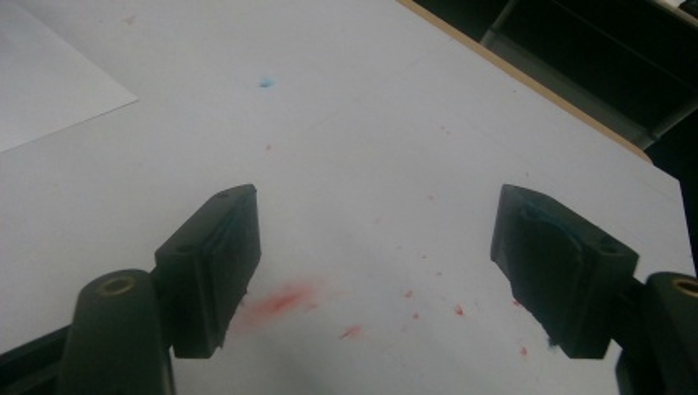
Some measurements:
Report the depth value at the paper located at (x=48, y=73). Use cm. Round it. Just the number. -> 18
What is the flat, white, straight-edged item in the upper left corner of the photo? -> It appears to be a sheet of white paper.
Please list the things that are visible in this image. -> The image shows two dark gripper fingers, a white surface with red and blue marks, a white sheet, and a dark area beyond a tan edge.
Depth estimate for the surface at (x=132, y=305), please. Use cm. Round it. Just the number. -> 6
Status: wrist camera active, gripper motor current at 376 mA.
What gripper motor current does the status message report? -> The reported gripper motor current is 376 mA.
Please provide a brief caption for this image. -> Open gripper above a stained white surface
